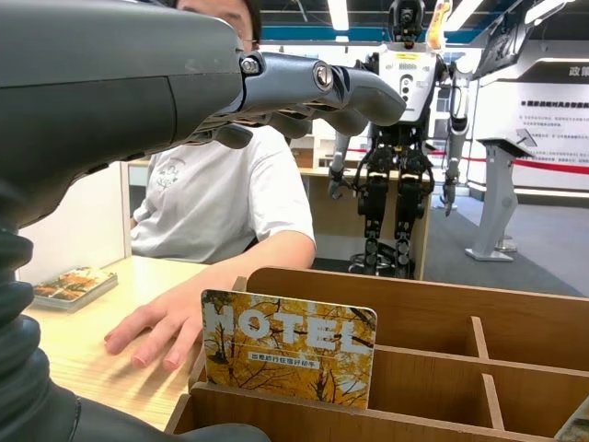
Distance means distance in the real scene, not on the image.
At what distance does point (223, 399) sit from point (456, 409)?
0.084 m

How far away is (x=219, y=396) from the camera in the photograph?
0.134 metres

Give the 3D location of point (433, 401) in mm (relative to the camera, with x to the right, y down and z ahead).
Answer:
(51, 66, 145)

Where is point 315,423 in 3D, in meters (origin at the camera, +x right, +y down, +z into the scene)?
(0.007, 0.066, 0.129)

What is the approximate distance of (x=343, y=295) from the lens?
0.570ft

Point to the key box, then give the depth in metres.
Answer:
[494,312], 0.162 metres

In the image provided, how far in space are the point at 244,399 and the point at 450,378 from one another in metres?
0.074

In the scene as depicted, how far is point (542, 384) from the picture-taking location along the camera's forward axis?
136mm

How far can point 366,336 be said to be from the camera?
119mm

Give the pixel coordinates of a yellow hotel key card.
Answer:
(287,347)

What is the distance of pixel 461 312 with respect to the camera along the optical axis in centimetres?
16.5

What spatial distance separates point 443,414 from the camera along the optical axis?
5.72 inches

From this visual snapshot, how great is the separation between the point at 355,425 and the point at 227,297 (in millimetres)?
58

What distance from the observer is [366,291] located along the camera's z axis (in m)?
0.171

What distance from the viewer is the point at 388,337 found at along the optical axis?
0.173 m
